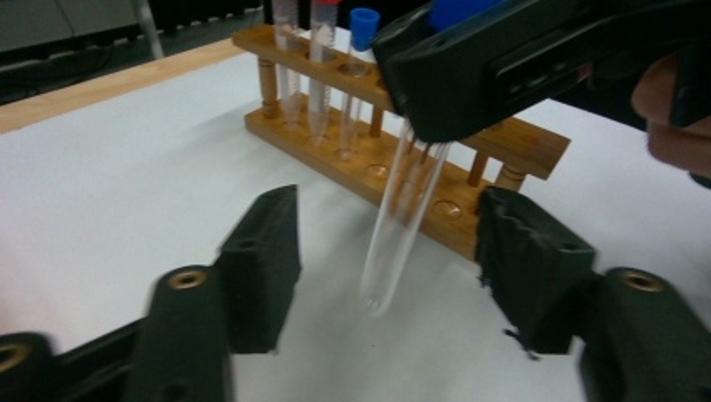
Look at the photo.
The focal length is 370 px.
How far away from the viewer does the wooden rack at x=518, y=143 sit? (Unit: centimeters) about 19.1 cm
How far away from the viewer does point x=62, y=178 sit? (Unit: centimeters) about 26.8 cm
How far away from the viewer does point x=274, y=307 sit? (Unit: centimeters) about 8.1 cm
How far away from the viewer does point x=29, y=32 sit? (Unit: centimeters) about 126.8 cm
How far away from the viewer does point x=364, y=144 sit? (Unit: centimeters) about 30.0 cm
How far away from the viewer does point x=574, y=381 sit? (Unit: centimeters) about 18.6 cm
